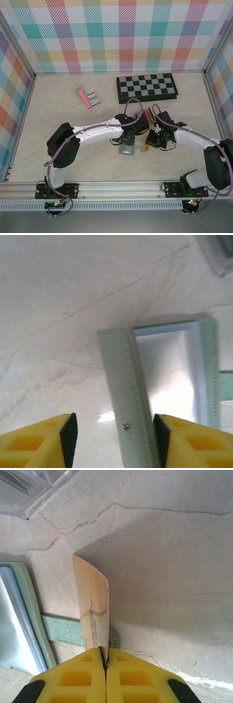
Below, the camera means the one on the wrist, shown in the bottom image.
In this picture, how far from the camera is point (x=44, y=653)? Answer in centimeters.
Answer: 14.8
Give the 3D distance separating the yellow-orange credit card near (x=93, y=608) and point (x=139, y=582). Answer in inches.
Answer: 1.2
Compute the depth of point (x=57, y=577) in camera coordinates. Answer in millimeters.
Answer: 121
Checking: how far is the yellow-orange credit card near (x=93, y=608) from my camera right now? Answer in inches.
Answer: 4.2
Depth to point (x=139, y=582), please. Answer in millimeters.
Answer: 99
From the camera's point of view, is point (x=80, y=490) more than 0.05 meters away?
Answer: Yes
